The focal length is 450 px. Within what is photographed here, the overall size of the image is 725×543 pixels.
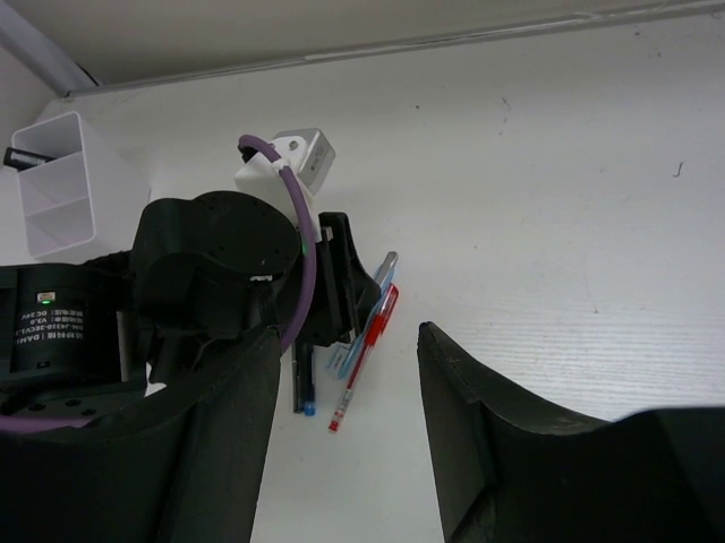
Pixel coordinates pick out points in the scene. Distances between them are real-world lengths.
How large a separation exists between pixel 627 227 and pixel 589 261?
51 mm

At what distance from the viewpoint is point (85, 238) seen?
560 millimetres

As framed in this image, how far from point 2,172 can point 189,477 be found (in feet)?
3.064

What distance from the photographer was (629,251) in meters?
0.402

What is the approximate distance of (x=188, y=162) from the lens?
25.07 inches

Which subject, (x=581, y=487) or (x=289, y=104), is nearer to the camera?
(x=581, y=487)

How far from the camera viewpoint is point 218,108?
682mm

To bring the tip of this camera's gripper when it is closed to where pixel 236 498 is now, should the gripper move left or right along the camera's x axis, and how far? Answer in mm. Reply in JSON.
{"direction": "left", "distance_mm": 22}

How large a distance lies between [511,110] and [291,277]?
15.53 inches

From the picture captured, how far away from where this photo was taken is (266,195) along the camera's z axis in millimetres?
287

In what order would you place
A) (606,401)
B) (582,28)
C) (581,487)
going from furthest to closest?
(582,28), (606,401), (581,487)

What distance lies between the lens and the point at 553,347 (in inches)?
14.97

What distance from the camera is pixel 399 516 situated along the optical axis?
1.147 feet

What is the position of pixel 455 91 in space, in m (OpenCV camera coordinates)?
(0.115, -0.232, 0.561)

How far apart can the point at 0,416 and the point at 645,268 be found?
45.6 cm

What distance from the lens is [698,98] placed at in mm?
461

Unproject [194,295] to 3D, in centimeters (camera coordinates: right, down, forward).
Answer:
(-8.1, 1.0, 21.3)

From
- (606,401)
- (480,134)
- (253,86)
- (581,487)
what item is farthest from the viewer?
(253,86)

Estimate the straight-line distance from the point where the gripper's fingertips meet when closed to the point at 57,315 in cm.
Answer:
15.6

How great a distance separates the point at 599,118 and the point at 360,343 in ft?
1.164

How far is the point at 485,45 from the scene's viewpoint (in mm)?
587

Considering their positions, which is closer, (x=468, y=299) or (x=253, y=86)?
(x=468, y=299)

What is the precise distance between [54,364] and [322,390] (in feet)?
0.812

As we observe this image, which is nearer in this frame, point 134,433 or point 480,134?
point 134,433

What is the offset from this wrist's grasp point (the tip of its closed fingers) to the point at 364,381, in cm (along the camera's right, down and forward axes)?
(0.5, 7.9, 26.1)

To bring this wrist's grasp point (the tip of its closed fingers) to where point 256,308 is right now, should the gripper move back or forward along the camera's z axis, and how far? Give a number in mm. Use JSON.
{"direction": "forward", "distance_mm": 71}

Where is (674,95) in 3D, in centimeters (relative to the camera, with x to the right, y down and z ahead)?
(33.0, -19.1, 47.1)
